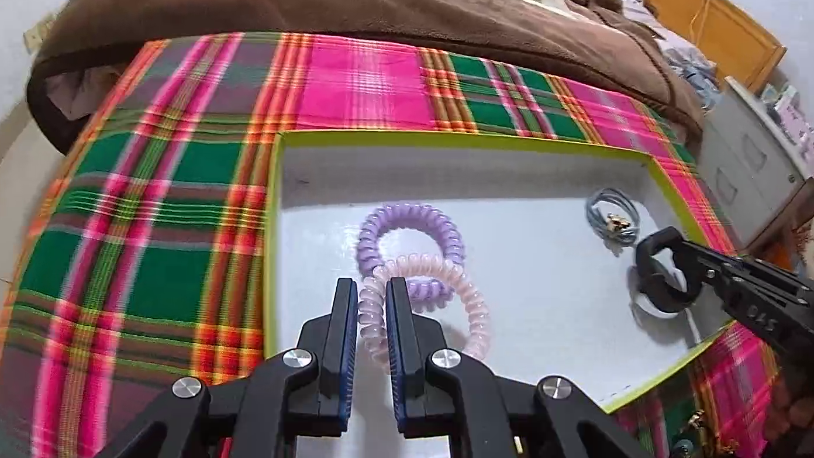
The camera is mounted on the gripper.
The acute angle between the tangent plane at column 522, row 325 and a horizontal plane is 0°.
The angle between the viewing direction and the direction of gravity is 38°.
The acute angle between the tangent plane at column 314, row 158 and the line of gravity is 27°.
